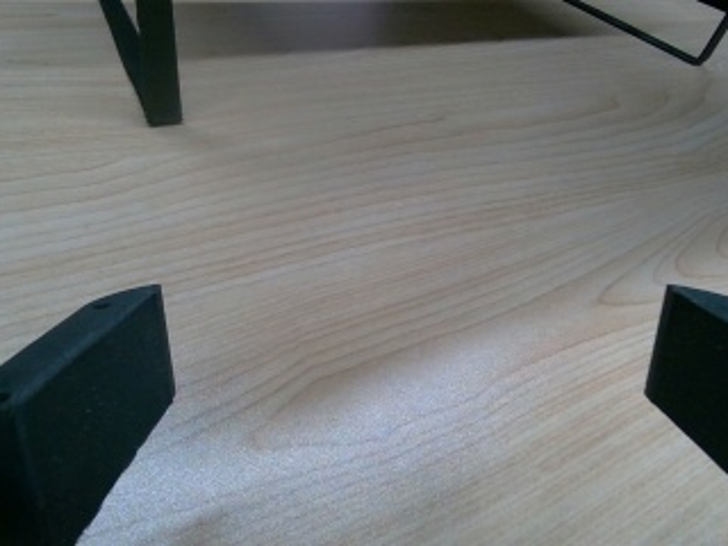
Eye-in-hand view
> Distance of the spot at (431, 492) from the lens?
approximately 15.3 cm
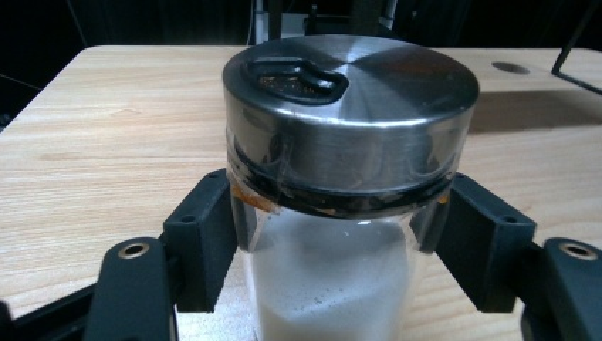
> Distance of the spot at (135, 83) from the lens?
approximately 34.7 cm
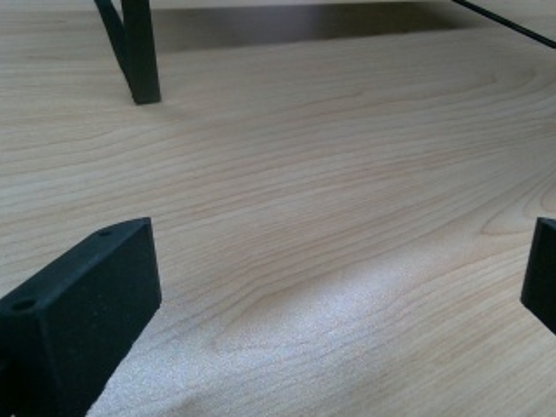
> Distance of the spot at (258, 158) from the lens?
approximately 24.6 cm
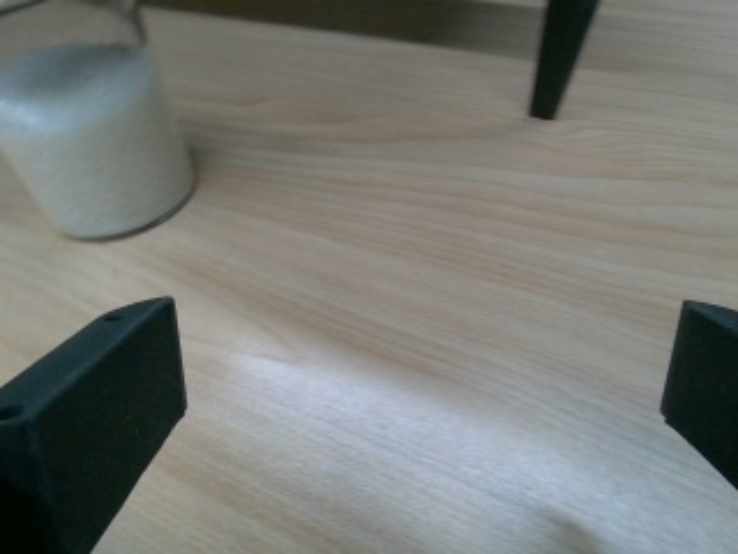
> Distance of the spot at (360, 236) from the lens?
approximately 22.2 cm
